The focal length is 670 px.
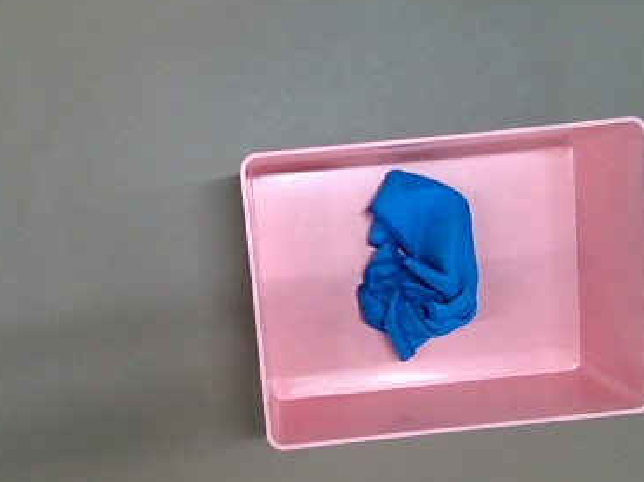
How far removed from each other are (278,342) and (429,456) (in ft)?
0.618

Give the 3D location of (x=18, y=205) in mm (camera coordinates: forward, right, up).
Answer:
(596, -280, 34)

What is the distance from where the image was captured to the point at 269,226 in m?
0.623

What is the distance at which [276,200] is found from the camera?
2.039ft

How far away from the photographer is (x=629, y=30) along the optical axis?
25.70 inches

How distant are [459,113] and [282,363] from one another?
283mm

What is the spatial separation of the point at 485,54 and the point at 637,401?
1.084 feet

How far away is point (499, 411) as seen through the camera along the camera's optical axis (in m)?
0.595

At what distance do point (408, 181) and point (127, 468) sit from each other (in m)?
0.382

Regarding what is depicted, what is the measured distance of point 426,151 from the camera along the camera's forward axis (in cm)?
61.9

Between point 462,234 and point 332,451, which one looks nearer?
point 462,234

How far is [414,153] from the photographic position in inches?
24.31

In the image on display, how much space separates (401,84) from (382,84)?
0.057ft

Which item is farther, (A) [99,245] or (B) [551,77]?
(B) [551,77]

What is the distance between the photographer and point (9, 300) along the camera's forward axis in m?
0.600

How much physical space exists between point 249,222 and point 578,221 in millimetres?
317

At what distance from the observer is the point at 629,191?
577 mm

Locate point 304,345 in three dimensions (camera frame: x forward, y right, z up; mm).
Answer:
(636, -17, -100)

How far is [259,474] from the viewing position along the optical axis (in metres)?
0.641

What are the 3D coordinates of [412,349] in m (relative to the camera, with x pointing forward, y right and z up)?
(0.627, 0.082, -0.100)
